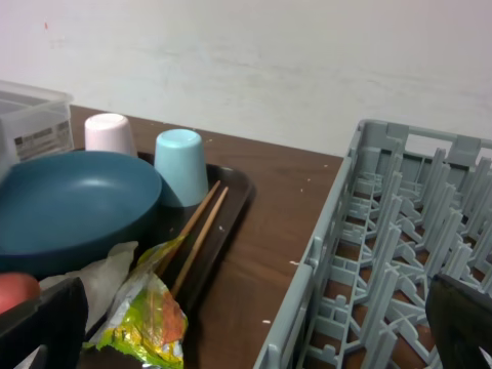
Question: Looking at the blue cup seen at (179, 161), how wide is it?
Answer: 2.4 inches

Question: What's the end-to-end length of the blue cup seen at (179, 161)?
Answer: 3.9 inches

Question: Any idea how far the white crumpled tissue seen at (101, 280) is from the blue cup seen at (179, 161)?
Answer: 6.7 inches

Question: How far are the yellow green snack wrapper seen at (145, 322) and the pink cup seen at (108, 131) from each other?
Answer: 11.5 inches

